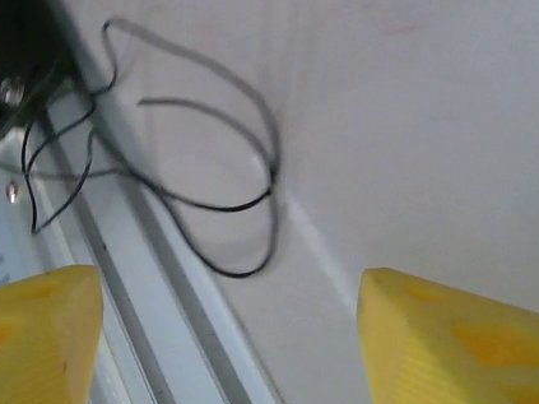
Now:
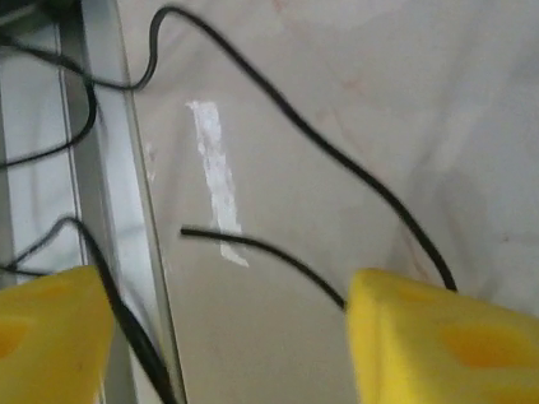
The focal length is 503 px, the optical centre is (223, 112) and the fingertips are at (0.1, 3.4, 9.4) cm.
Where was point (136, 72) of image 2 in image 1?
[111, 74]
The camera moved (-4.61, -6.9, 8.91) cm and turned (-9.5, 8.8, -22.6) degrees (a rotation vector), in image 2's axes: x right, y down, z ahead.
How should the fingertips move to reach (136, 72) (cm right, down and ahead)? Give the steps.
Match in image 1: (111, 74)
Lens distortion: small
Corrected for the turn = (111, 74) rotated by (9.5, -8.8, 22.6) degrees = (66, -73)
Disparity in y = -73 − 72 = -145 px
Pixels from centre = -73 − 112 = -185 px
Depth = (focal length × move down − pixels from centre × move ahead) ÷ disparity = (503 × (-6.9) − (-185) × 8.91) ÷ (-145) = (-3470.7 − (-1648.35)) ÷ (-145) = -1822.35 ÷ (-145) = 12.6 cm
Right of the camera = (x − centre x) × depth ÷ focal length = (136 − 223) × 12.6 ÷ 503 = -2.2 cm
Down from the camera = (y − centre y) × depth ÷ focal length = (72 − 112) × 12.6 ÷ 503 = -1.0 cm
Offset = (right, down, depth) − fingertips = (-2.2, -1.0, 12.6) − (0.1, 3.4, 9.4) = (-2.3, -4.4, 3.2) cm
Between the fingers? no
